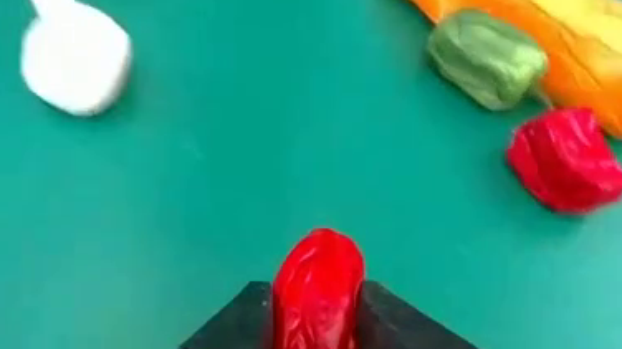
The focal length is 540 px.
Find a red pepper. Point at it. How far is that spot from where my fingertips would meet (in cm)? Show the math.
Where the fingertips would meet: at (313, 306), depth ~ 11.0 cm
Red pepper: at (563, 159), depth ~ 16.1 cm
Forward = object depth - fingertip depth = 16.1 - 11.0 = 5.1 cm
Right of the fingertips ~ 8.0 cm
Down from the fingertips ~ -3.5 cm
Total distance = sqrt(forward**2 + right**2 + down**2) = sqrt(5.1**2 + 8.0**2 + (-3.5)**2) = 10.1 cm
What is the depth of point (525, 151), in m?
0.17
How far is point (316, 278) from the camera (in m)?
0.10
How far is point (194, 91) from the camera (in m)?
0.18
